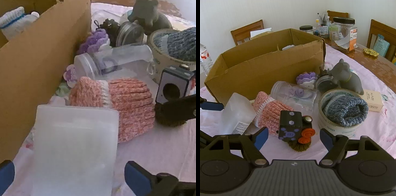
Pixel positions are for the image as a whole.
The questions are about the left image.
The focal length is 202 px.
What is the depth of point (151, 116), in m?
0.188
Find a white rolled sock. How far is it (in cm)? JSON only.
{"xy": [16, 20], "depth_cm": 29.6}
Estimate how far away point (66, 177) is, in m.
0.138
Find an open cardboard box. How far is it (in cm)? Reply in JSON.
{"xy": [8, 85], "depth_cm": 15.7}
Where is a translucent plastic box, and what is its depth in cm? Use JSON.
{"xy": [75, 158], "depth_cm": 13.9}
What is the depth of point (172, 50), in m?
0.217
